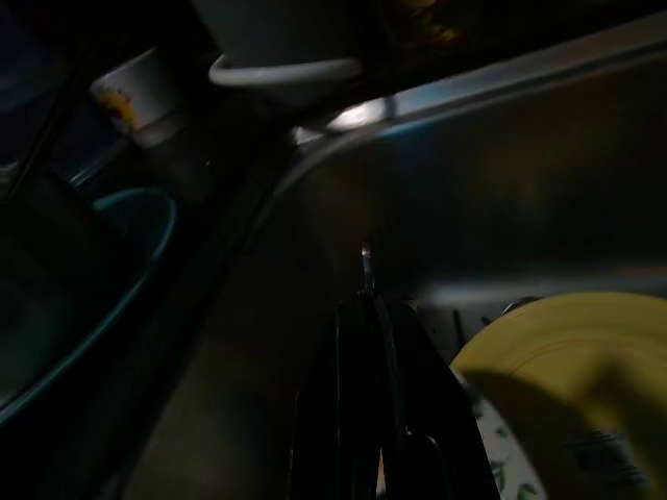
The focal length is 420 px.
Input: Give me the depth of the spot at pixel (22, 399). [cm] Tell me briefly.
Output: 18.3 cm.
Input: Which is the more distant of the spot at pixel (388, 28) and the spot at pixel (582, 459)? Tell me briefly.
Output: I think the spot at pixel (388, 28).
Input: Which one is farther, camera-wise: the spot at pixel (28, 215) or the spot at pixel (123, 132)? Tell me briefly.
Output: The spot at pixel (123, 132), by depth.
Input: How far away from the viewer does the spot at pixel (194, 264) sit, in cm? Tell me briefly.
Output: Around 25.3 cm.
Input: From where this photo was taken, how far away is the spot at pixel (276, 184), in cm? Tell me briefly.
Output: 33.2 cm from the camera.
